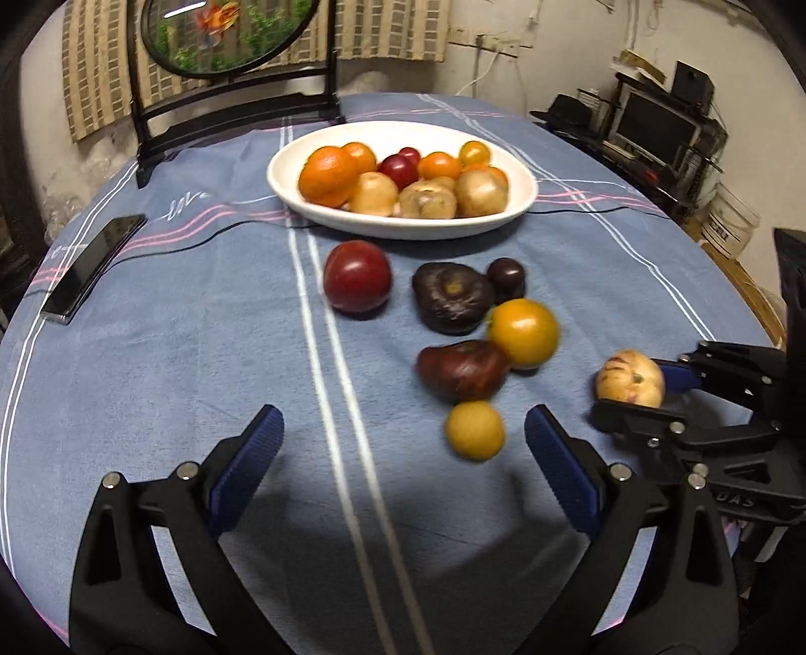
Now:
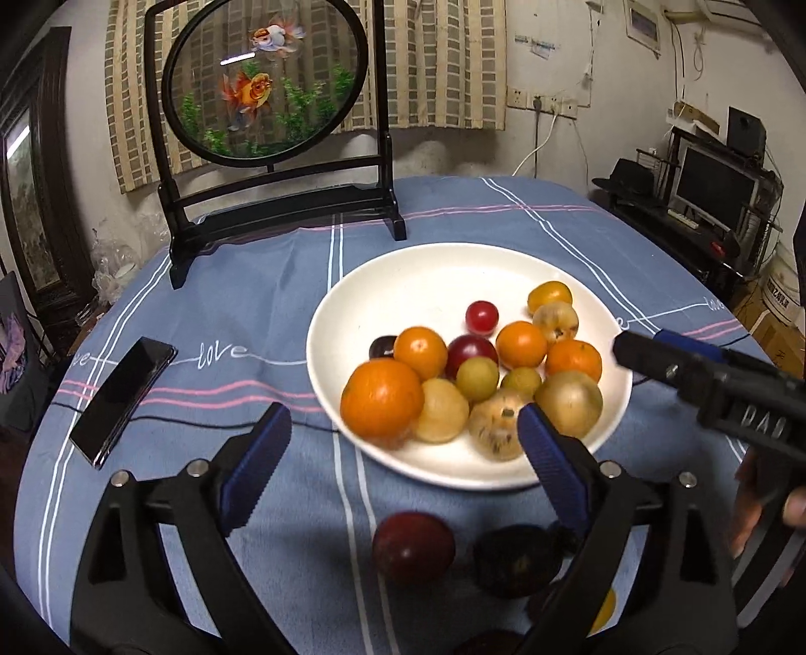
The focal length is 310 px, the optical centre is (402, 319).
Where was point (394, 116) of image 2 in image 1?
[338, 48]
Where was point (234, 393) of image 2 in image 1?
[203, 219]
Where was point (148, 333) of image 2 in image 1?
[118, 215]
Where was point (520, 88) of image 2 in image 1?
[462, 27]
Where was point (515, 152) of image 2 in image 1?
[453, 83]
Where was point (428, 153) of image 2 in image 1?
[369, 83]
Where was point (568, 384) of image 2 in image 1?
[478, 174]
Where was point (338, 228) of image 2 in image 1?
[287, 128]
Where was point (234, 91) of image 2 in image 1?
[205, 18]
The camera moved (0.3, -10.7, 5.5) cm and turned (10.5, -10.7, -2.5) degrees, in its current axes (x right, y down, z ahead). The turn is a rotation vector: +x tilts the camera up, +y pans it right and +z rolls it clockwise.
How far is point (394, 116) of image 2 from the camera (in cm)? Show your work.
Match in image 1: (338, 48)
Lens distortion: too large to triangulate
Depth by eye ≈ 82.7 cm
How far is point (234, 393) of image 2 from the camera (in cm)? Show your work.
Match in image 1: (203, 219)
Lens distortion: too large to triangulate
Depth by eye ≈ 21.0 cm
